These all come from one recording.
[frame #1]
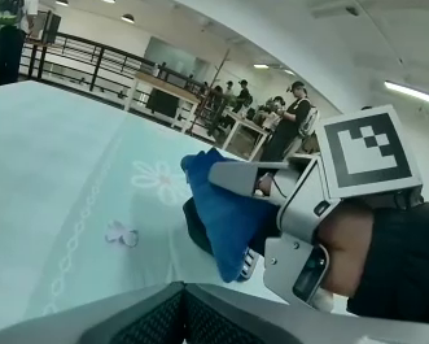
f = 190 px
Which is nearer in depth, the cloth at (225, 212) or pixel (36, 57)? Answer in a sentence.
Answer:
From the camera's viewpoint, the closer of the cloth at (225, 212) and pixel (36, 57) is the cloth at (225, 212).
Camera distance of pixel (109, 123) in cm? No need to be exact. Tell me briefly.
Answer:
The distance from the camera to pixel (109, 123) is 52 cm.
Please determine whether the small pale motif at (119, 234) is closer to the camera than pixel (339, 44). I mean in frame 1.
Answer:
yes
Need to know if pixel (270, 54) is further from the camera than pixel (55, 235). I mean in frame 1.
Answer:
yes
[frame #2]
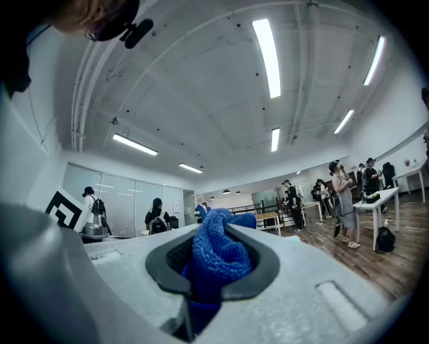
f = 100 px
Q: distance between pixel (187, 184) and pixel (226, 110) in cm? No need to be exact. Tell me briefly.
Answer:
Going straight from pixel (187, 184) to pixel (226, 110) covers 392 cm.
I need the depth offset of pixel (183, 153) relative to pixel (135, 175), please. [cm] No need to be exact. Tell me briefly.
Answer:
Relative to pixel (135, 175), pixel (183, 153) is further back by 114 cm.
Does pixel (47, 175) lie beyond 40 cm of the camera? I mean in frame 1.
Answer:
no
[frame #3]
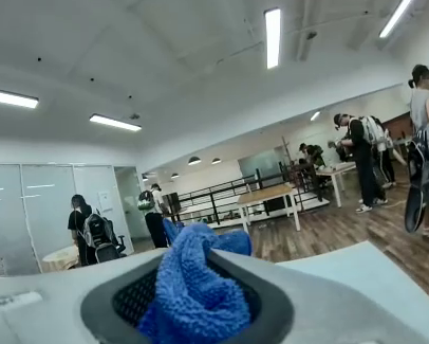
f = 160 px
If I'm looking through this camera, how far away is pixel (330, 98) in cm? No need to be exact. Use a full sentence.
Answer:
The distance between the camera and pixel (330, 98) comes out to 322 cm.
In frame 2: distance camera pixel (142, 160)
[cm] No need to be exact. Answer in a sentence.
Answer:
Relative to the camera, pixel (142, 160) sits at a depth of 324 cm.
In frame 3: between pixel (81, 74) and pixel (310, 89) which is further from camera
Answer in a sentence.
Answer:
Comparing pixel (81, 74) with pixel (310, 89), the object at greater depth is pixel (310, 89).
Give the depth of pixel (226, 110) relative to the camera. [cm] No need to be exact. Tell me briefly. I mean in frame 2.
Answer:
Pixel (226, 110) sits 248 cm from the camera.
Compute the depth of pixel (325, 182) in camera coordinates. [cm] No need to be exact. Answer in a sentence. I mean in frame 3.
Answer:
Seen from the camera, pixel (325, 182) lies at a depth of 437 cm.
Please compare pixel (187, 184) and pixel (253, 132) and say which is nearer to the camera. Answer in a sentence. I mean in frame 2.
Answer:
Measured from the camera, the closer of pixel (187, 184) and pixel (253, 132) is pixel (253, 132).
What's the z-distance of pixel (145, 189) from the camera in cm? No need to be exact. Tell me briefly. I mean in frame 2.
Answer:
Looking through the camera, pixel (145, 189) is about 310 cm away.
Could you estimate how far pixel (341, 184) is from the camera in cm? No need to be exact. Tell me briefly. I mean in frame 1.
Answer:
Pixel (341, 184) is at a depth of 12 cm.
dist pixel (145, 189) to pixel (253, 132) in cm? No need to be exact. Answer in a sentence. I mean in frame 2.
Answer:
Measured point to point, pixel (145, 189) and pixel (253, 132) are 440 cm apart.
